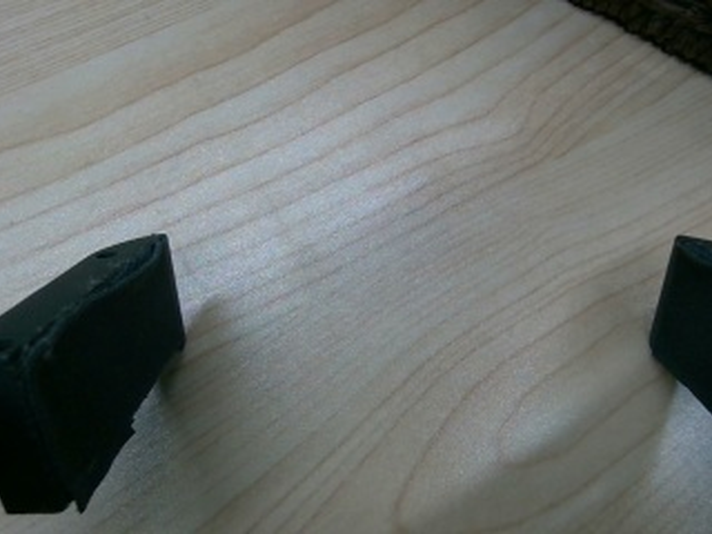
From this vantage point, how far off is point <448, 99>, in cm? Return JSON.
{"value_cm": 11.9}
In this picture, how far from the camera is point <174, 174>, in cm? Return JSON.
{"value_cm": 11.3}
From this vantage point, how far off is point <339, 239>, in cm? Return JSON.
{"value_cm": 10.5}
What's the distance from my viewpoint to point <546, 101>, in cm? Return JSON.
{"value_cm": 11.8}
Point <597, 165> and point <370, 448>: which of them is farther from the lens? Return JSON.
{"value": "point <597, 165>"}
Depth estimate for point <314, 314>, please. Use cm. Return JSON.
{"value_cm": 9.9}
